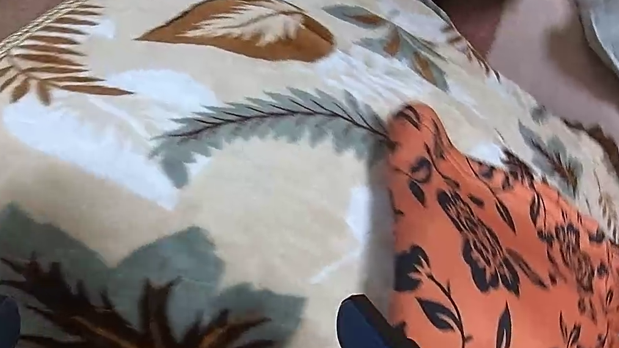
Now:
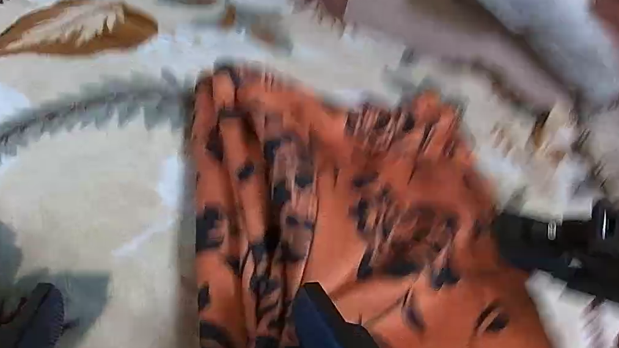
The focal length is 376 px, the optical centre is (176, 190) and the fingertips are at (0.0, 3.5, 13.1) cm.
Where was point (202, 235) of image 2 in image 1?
[402, 275]
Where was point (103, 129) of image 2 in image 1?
[295, 145]
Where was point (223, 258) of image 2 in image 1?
[420, 300]
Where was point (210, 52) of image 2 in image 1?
[383, 79]
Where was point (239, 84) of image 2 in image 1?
[438, 126]
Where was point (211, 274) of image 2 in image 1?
[407, 313]
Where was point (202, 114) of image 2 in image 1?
[406, 152]
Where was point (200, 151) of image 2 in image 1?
[403, 189]
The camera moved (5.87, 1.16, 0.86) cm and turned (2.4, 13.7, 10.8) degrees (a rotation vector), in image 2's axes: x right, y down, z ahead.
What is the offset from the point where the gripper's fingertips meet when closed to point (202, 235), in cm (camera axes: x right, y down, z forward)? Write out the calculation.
In image 1: (402, 275)
Lens distortion: too large to triangulate
Depth by eye ≈ 17.0 cm
Right of the camera = (x - centre x) * depth / focal length = (202 - 176) * 17.0 / 376 = 1.2 cm
Down from the camera = (y - centre y) * depth / focal length = (235 - 190) * 17.0 / 376 = 2.0 cm
From the fingertips = (right, down, depth) - fingertips = (1.2, 2.0, 17.0) - (0.0, 3.5, 13.1) = (1.2, -1.5, 3.9) cm
Is that point where the fingertips would close? no
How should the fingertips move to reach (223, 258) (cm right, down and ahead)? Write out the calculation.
In image 1: (420, 300)
Lens distortion: too large to triangulate
Depth by eye ≈ 15.8 cm
Right of the camera = (x - centre x) * depth / focal length = (223 - 176) * 15.8 / 376 = 2.0 cm
Down from the camera = (y - centre y) * depth / focal length = (258 - 190) * 15.8 / 376 = 2.9 cm
From the fingertips = (right, down, depth) - fingertips = (2.0, 2.9, 15.8) - (0.0, 3.5, 13.1) = (2.0, -0.6, 2.7) cm
Is that point where the fingertips would close? no
